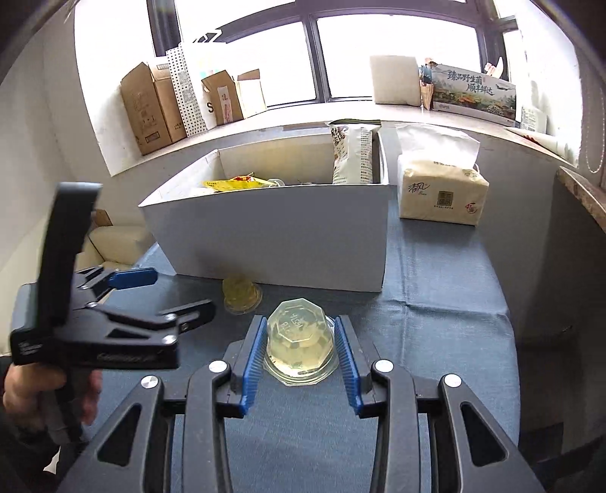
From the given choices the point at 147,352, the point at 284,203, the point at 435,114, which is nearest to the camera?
the point at 147,352

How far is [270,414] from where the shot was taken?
0.160 meters

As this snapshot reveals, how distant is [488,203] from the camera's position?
350 mm

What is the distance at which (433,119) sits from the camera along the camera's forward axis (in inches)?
13.92

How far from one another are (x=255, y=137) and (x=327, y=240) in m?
0.358

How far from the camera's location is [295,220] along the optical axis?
198 millimetres

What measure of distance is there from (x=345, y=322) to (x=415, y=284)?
16.2cm

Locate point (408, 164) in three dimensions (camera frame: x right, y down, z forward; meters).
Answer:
(0.154, -0.138, 0.282)

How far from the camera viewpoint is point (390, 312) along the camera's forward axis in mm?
213

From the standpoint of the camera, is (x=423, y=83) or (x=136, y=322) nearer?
(x=136, y=322)

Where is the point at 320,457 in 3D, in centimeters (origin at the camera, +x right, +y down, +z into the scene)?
(1.6, 14.4, 12.8)

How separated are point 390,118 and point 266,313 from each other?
1.339 ft

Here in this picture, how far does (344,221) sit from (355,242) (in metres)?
0.023

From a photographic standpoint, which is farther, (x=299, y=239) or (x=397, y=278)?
(x=397, y=278)

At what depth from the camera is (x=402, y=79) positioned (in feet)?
1.642

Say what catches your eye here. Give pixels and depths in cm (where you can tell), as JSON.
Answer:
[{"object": "printed carton", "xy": [474, 93]}, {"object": "clear yellow jelly cup", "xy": [300, 346]}, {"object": "tissue pack", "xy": [441, 190], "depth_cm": 26.7}]

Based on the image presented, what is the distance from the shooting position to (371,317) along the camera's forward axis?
8.42 inches

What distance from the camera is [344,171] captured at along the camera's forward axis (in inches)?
10.92
